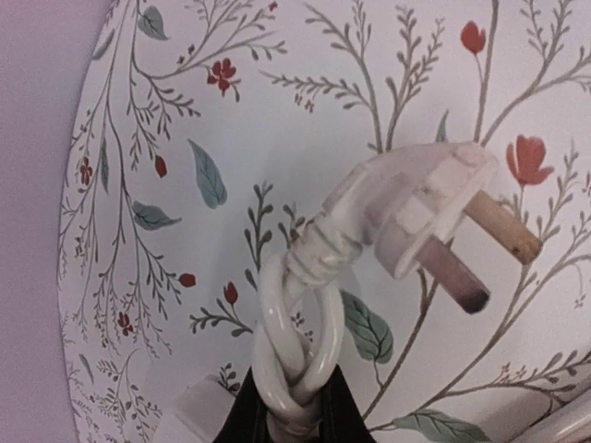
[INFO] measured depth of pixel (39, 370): 18.9cm
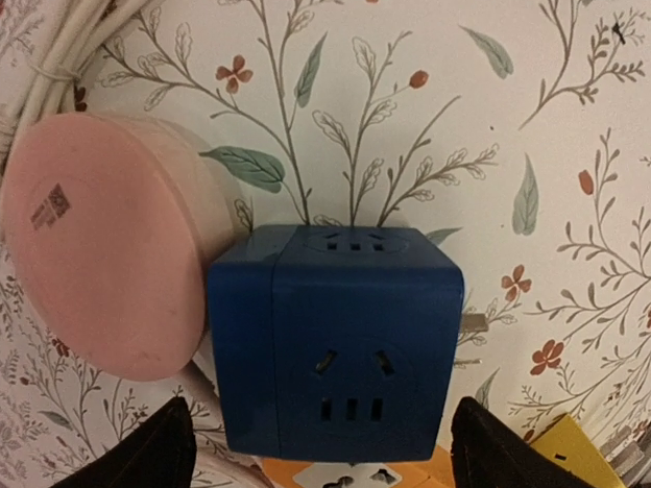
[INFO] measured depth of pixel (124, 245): 9.4cm
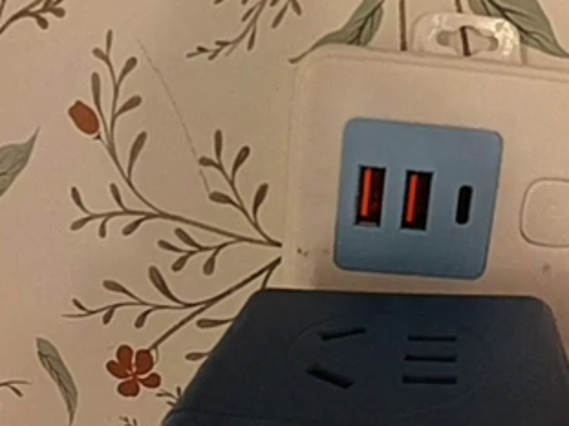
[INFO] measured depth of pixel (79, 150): 17.1cm
